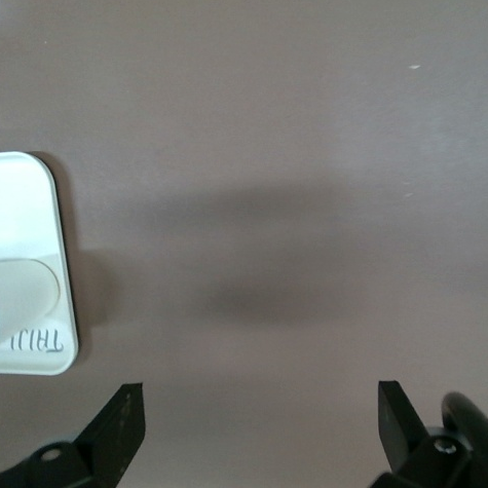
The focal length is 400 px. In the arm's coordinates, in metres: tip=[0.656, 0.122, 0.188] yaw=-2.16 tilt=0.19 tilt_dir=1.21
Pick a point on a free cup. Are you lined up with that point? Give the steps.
Free cup: at (2, 303)
Going straight down, the gripper lands at: (313, 276)
Offset right in the picture ≈ -0.244 m
Offset up in the picture ≈ -0.011 m
Picture right, in the arm's axes = (cos(yaw), sin(yaw)) = (cos(-2.16), sin(-2.16)) = (-0.556, -0.831)
Picture up, in the arm's axes = (-sin(yaw), cos(yaw)) = (0.831, -0.556)
Move = offset right × picture right + offset up × picture up = -0.244 × (-0.556, -0.831) + (-0.011) × (0.831, -0.556) = (0.127, 0.209) m
New position = tip + move = (0.656, 0.122) + (0.127, 0.209) = (0.783, 0.331) m
Distance to move = √(0.127² + 0.209²) = 0.245 m
Lined up (within 0.02 m)? 0.245 ≥ 0.02, so no
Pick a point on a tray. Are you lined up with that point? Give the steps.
Tray: at (6, 210)
Going straight down, the gripper lands at: (313, 276)
Offset right in the picture ≈ -0.297 m
Offset up in the picture ≈ 0.059 m
Picture right, in the arm's axes = (cos(yaw), sin(yaw)) = (cos(-2.16), sin(-2.16)) = (-0.556, -0.831)
Picture up, in the arm's axes = (-sin(yaw), cos(yaw)) = (0.831, -0.556)
Move = offset right × picture right + offset up × picture up = -0.297 × (-0.556, -0.831) + 0.059 × (0.831, -0.556) = (0.214, 0.214) m
New position = tip + move = (0.656, 0.122) + (0.214, 0.214) = (0.870, 0.336) m
Distance to move = √(0.214² + 0.214²) = 0.303 m
Lined up (within 0.02 m)? 0.303 ≥ 0.02, so no
